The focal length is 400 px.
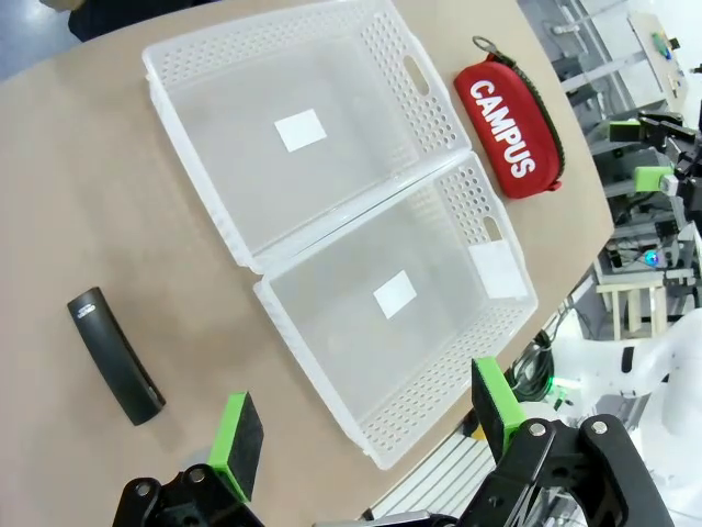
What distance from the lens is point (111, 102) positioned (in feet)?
1.005

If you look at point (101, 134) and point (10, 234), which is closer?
point (10, 234)

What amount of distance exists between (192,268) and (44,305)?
14.4 centimetres

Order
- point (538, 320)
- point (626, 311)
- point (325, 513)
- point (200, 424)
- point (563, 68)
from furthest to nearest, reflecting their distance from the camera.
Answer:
point (626, 311)
point (563, 68)
point (538, 320)
point (325, 513)
point (200, 424)

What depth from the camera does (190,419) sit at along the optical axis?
0.328m

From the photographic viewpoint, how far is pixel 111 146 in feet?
1.007

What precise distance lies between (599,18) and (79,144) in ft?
14.033

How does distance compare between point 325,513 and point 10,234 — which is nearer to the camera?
point 10,234

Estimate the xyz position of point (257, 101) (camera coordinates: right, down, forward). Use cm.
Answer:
(-9.7, -17.3, 37.9)

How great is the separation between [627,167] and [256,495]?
264.9 centimetres

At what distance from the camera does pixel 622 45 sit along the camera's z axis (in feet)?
9.076

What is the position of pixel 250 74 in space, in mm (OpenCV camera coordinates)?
(-106, -206, 376)

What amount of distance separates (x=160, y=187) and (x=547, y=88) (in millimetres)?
724

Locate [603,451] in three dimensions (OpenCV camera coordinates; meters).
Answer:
(0.063, 0.046, 0.079)

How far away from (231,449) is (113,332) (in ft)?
0.722

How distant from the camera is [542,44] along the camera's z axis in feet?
7.821

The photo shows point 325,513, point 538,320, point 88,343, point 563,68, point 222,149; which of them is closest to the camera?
point 88,343

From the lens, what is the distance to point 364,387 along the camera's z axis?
1.370ft

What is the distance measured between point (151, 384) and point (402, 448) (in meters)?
0.236

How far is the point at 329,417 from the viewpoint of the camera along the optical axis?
0.398 metres

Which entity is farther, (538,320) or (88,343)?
(538,320)

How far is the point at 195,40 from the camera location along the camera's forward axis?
0.283 meters

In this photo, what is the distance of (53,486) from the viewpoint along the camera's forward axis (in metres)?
0.251
